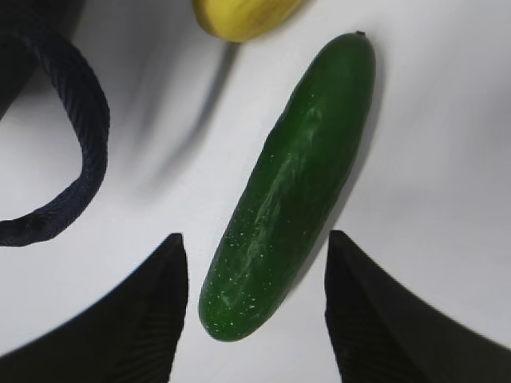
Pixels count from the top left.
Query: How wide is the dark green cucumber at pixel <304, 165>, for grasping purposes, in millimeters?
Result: 43 mm.
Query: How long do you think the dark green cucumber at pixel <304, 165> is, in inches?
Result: 6.8 in.
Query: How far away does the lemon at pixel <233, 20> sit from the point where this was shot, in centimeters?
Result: 17.9 cm.
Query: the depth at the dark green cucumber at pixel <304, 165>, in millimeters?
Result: 182 mm.
